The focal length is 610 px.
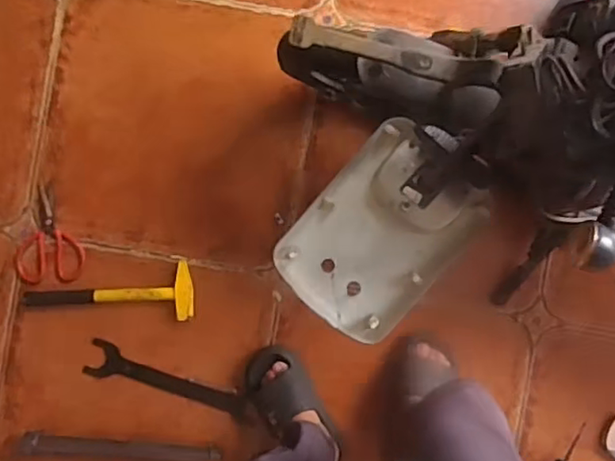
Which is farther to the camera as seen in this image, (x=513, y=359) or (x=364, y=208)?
(x=513, y=359)

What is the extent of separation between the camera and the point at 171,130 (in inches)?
46.71

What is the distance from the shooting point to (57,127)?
115.3cm

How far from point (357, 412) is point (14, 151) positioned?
2.638 feet

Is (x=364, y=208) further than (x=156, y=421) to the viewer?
No

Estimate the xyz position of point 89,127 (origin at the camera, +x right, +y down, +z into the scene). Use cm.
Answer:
(-40.5, -19.1, 116.7)

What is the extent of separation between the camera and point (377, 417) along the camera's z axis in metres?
1.16

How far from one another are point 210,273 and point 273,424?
29.9 cm

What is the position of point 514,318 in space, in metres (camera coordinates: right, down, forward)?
(0.394, 0.166, 1.147)

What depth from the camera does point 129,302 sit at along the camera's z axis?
3.820ft

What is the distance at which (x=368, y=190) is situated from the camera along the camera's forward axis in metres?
0.77

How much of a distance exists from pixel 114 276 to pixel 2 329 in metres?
0.24

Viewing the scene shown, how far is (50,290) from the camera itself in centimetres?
116.3

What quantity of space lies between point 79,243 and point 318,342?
484 millimetres

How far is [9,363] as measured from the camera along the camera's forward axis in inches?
45.88

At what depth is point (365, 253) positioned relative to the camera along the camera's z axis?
780 millimetres

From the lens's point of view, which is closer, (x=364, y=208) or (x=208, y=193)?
(x=364, y=208)

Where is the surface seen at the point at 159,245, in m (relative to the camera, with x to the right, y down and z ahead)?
(-0.275, 0.027, 1.158)

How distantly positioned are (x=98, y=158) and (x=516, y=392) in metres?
0.90

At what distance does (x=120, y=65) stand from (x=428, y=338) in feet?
2.50

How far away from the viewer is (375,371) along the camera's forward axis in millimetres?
1156
